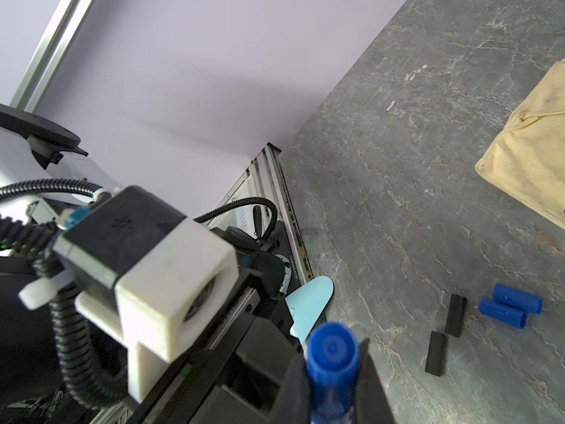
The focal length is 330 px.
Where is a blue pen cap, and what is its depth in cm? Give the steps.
Position in the image: (331, 342)
Endpoints: (309, 377), (356, 377)
Apparent size = 356 - 309 = 47 px
Actual size ≈ 1.1 cm
Depth = focal length · actual size / apparent size = 330 · 1.1 / 47 = 7.7 cm
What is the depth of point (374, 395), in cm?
7.4
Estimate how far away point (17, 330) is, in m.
0.15
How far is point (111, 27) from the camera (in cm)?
51.7
